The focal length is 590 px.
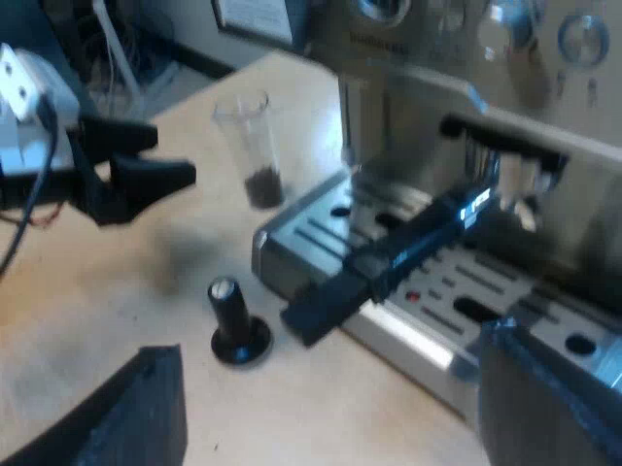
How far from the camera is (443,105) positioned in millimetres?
287

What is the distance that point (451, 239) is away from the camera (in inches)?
13.34

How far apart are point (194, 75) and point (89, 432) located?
8.484 ft

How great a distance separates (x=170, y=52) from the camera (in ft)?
8.369

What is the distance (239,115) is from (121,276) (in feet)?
0.638

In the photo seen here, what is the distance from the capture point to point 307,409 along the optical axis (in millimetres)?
442

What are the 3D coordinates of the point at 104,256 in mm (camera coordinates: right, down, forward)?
(-218, 13, 606)

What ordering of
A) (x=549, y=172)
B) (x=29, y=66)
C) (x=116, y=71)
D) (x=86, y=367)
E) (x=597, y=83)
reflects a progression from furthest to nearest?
(x=116, y=71), (x=86, y=367), (x=29, y=66), (x=549, y=172), (x=597, y=83)

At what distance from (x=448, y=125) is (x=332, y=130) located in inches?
14.78

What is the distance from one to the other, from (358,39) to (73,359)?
14.55 inches

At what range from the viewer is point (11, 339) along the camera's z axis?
21.24 inches

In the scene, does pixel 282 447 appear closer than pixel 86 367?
Yes

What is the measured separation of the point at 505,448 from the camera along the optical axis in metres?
0.103

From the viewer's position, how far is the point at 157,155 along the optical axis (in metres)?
0.735

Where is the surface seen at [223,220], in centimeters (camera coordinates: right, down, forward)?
(-10.1, -2.4, 62.2)

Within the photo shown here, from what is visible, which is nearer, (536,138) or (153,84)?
(536,138)

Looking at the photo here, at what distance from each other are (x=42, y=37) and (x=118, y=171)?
1.258 metres

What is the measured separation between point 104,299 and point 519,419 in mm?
520

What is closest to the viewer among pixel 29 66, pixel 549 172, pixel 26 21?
pixel 549 172

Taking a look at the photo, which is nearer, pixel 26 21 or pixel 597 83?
pixel 597 83

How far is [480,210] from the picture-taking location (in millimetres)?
347

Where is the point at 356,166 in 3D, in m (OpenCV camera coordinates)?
(0.034, -0.073, 0.559)

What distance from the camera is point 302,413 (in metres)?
0.440
